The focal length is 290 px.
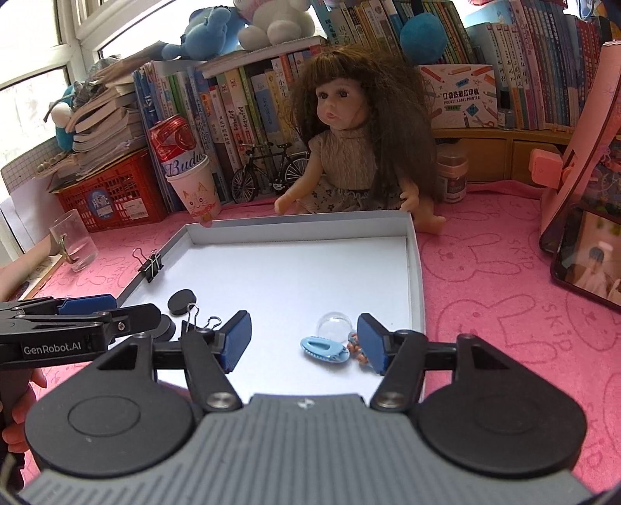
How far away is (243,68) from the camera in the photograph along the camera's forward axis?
39.5 cm

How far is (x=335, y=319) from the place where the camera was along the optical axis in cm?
23.8

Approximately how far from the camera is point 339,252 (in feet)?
1.02

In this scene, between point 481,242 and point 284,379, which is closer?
point 284,379

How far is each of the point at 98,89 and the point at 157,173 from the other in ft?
1.03

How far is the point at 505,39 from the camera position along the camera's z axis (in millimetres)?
259

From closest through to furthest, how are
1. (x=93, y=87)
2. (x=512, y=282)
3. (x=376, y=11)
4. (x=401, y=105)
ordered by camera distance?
1. (x=512, y=282)
2. (x=401, y=105)
3. (x=376, y=11)
4. (x=93, y=87)

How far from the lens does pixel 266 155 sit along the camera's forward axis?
456 mm

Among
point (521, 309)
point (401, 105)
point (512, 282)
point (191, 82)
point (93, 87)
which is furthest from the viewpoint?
point (93, 87)

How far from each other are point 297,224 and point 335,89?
6.43 inches

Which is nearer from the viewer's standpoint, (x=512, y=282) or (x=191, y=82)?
(x=512, y=282)

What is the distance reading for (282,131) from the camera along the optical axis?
453mm

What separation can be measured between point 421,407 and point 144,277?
338 millimetres

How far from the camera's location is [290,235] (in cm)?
34.7

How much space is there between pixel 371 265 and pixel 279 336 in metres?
0.12

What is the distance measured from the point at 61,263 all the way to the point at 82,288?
7.90 inches

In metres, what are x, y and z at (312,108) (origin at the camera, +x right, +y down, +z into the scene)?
(0.006, -0.175, 0.335)

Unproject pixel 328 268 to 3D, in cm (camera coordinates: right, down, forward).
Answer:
(2.2, 2.1, 29.5)

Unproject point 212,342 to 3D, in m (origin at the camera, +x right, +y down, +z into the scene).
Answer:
(-0.032, 0.032, 0.091)

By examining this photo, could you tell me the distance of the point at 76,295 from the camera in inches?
13.89

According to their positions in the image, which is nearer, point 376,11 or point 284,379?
point 284,379

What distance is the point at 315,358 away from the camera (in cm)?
21.0

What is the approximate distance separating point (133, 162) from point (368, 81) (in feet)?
1.41
